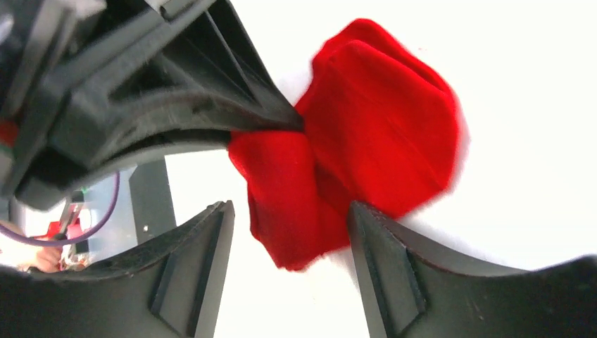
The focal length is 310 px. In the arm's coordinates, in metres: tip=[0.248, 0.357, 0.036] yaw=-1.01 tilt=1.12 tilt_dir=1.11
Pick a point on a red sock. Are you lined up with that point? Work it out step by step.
Red sock: at (372, 155)
Where the gripper would land if lowered straight down: (290, 206)
Gap right in the picture ≈ 0.032 m
Gap up in the picture ≈ 0.025 m
Picture right, in the arm's axes = (cos(yaw), sin(yaw)) = (cos(-1.01), sin(-1.01)) = (0.532, -0.847)
Picture up, in the arm's axes = (-sin(yaw), cos(yaw)) = (0.847, 0.532)
Move = gap right × picture right + gap up × picture up = 0.032 × (0.532, -0.847) + 0.025 × (0.847, 0.532) = (0.038, -0.014) m
Goal = tip + move = (0.248, 0.357) + (0.038, -0.014) = (0.286, 0.343) m
Distance to move = √(0.038² + (-0.014)²) = 0.040 m
Lined up (within 0.02 m)? 0.040 ≥ 0.02, so no
